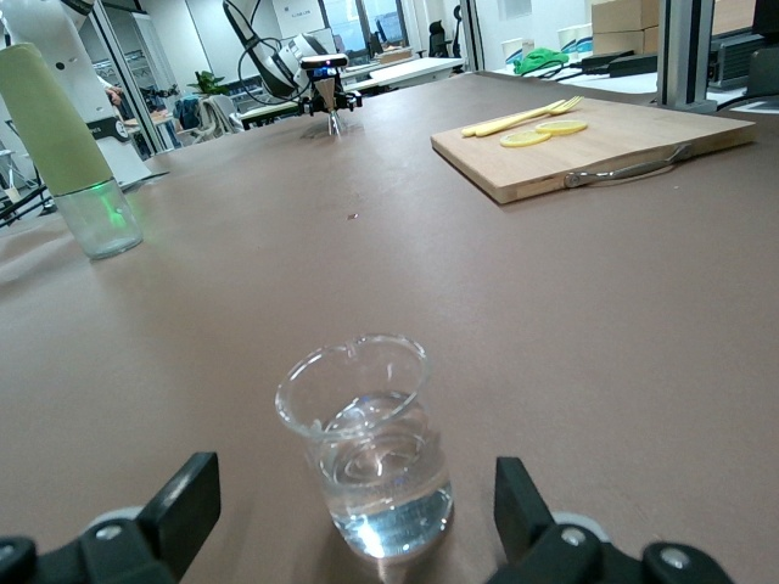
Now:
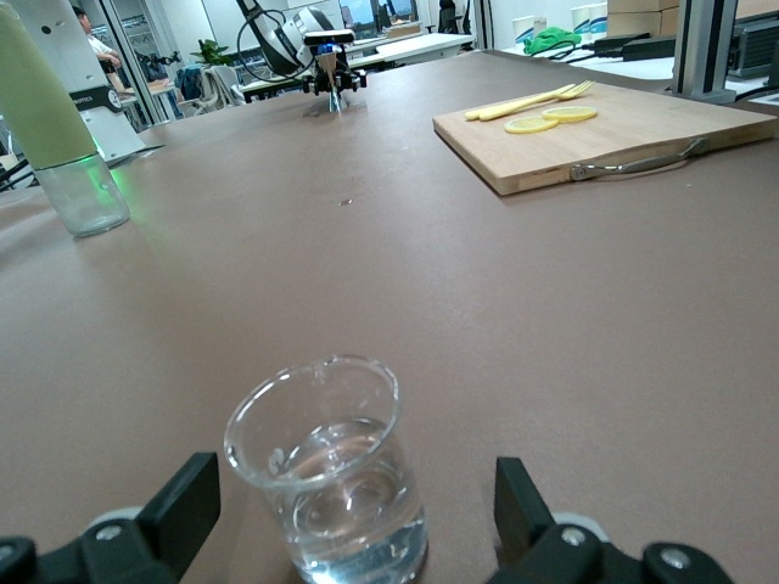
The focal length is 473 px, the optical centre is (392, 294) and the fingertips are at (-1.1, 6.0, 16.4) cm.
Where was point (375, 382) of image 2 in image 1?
[405, 357]
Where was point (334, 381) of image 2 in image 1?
[365, 359]
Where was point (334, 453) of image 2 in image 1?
[369, 420]
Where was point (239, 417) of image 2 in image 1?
[287, 384]
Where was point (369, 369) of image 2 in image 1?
[399, 345]
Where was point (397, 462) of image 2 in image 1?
[424, 432]
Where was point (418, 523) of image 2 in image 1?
[441, 493]
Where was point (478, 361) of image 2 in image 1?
[488, 349]
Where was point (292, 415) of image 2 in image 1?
[328, 390]
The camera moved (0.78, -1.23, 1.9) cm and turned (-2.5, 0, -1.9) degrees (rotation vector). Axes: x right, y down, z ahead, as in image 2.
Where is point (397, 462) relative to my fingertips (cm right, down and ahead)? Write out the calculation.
Same point in image 1: (424, 432)
Lens distortion: small
Without the rotation = (424, 432) rotated by (2.5, 0, 1.9) degrees = (419, 411)
Parallax in y = 411 - 462 = -51 px
Pixels from centre = 411 - 294 = 117 px
Depth = (focal length * move down - pixels from centre * move ahead) / parallax = (473 * (-1.23) - 117 * 1.9) / (-51) = (-581.79 - 222.3) / (-51) = -804.09 / (-51) = 15.8 cm
Right of the camera = (x - centre x) * depth / focal length = (397 - 392) * 15.8 / 473 = 0.2 cm
Down from the camera = (y - centre y) * depth / focal length = (462 - 294) * 15.8 / 473 = 5.6 cm
Offset = (right, down, depth) - fingertips = (0.2, 5.6, 15.8) - (-1.1, 6.0, 16.4) = (1.3, -0.4, -0.6) cm
Is that point where the fingertips would close? yes
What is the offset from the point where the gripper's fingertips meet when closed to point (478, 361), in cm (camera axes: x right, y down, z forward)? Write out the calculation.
Same point in image 1: (488, 349)
Lens distortion: small
Without the rotation = (488, 349) rotated by (2.5, 0, 1.9) degrees = (486, 331)
Parallax in y = 331 - 361 = -30 px
Pixels from centre = 331 - 294 = 37 px
Depth = (focal length * move down - pixels from centre * move ahead) / parallax = (473 * (-1.23) - 37 * 1.9) / (-30) = (-581.79 - 70.3) / (-30) = -652.09 / (-30) = 21.7 cm
Right of the camera = (x - centre x) * depth / focal length = (478 - 392) * 21.7 / 473 = 3.9 cm
Down from the camera = (y - centre y) * depth / focal length = (361 - 294) * 21.7 / 473 = 3.1 cm
Offset = (right, down, depth) - fingertips = (3.9, 3.1, 21.7) - (-1.1, 6.0, 16.4) = (5.0, -2.9, 5.3) cm
Is that point where the fingertips would close? no
